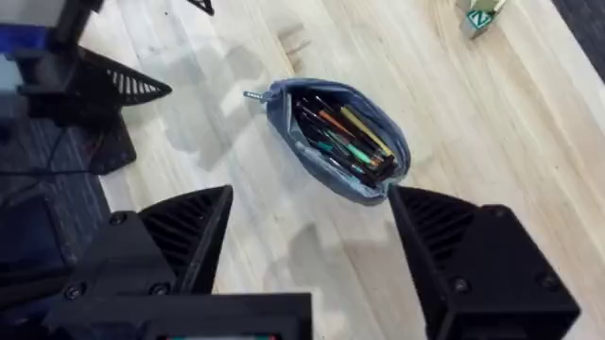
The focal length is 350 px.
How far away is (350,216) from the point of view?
0.516 m

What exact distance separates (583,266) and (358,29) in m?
0.473

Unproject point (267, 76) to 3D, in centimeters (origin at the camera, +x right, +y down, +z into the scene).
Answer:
(-6.2, -14.4, 55.8)

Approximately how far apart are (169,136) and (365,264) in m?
0.367

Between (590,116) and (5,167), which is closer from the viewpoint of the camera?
(590,116)

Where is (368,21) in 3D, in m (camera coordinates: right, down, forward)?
(0.099, -0.232, 0.555)

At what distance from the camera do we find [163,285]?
114mm

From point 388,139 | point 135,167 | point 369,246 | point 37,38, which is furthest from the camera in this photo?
point 135,167

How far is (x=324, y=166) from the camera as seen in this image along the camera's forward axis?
17.61 inches

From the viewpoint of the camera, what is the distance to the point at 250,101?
55.5cm

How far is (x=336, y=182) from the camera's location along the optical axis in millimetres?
457

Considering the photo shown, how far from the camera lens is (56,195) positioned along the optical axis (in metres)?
1.542

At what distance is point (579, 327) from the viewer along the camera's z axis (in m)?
0.467

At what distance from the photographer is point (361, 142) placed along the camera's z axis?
1.621ft

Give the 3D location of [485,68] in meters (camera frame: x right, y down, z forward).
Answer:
(0.273, -0.148, 0.527)

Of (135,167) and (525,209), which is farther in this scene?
(135,167)

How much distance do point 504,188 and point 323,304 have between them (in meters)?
0.311

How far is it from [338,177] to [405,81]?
20.3 centimetres

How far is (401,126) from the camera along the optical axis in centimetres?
52.7

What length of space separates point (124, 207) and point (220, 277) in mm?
194

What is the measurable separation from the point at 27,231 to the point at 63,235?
16.5cm

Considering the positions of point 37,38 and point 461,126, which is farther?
point 461,126

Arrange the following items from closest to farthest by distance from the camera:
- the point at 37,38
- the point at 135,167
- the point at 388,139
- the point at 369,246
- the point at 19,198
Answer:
1. the point at 37,38
2. the point at 388,139
3. the point at 369,246
4. the point at 135,167
5. the point at 19,198
